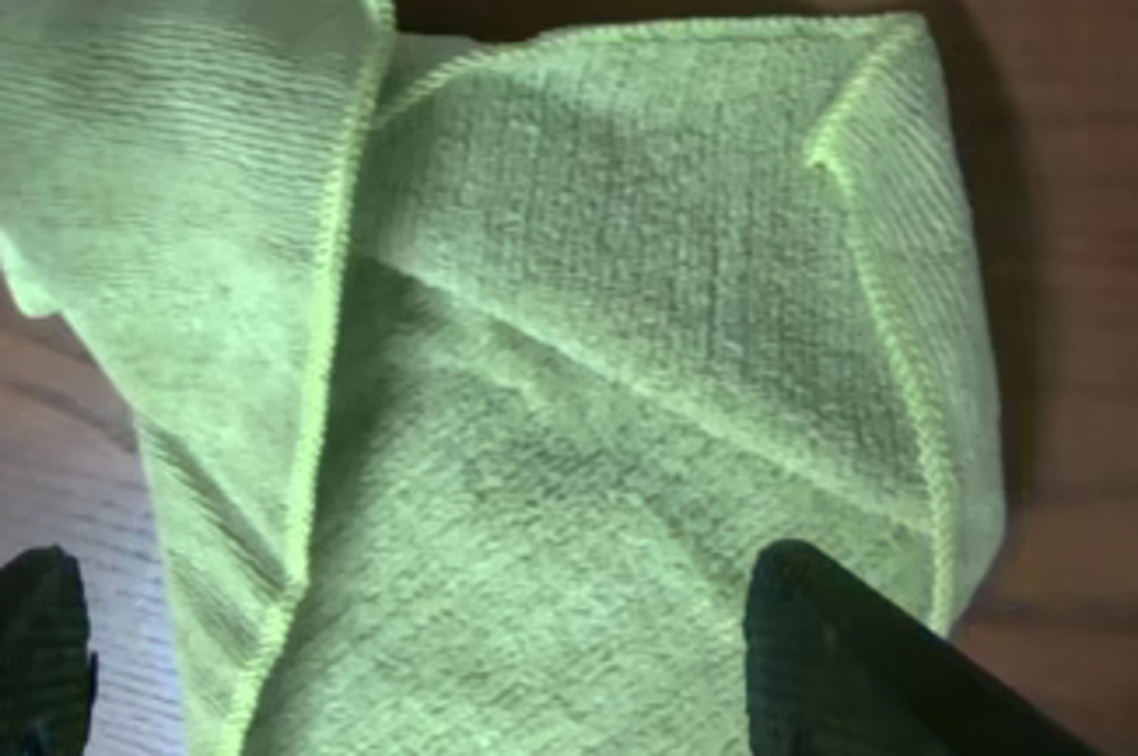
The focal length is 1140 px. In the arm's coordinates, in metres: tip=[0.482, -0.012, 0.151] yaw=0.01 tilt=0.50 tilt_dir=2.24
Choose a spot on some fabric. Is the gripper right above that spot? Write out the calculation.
Fabric: pixel (519, 306)
Spot straight below the gripper: (623, 370)
Offset right in the image ≈ -0.020 m
Offset up in the image ≈ 0.012 m
Image right, in the arm's axes = (cos(yaw), sin(yaw)) = (cos(0.01), sin(0.01)) = (1.000, 0.010)
Image up, in the arm's axes = (-sin(yaw), cos(yaw)) = (-0.010, 1.000)
Move = offset right × image right + offset up × image up = -0.020 × (1.000, 0.010) + 0.012 × (-0.010, 1.000) = (-0.020, 0.012) m
Target = tip + move = (0.482, -0.012) + (-0.020, 0.012) = (0.462, 0.000) m
Distance to move = √((-0.020)² + 0.012²) = 0.023 m
Lined up (within 0.02 m)? 0.023 ≥ 0.02, so no
